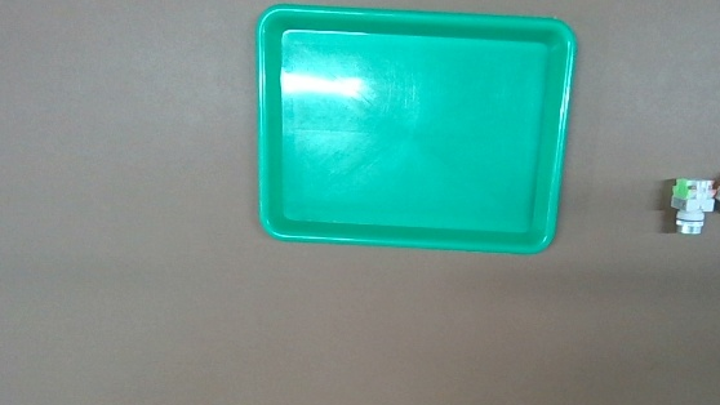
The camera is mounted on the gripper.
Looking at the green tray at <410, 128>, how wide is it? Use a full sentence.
The green tray at <410, 128> measures 33.3 cm across.
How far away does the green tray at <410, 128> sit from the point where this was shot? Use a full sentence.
In this image, the depth of the green tray at <410, 128> is roughly 56.6 cm.
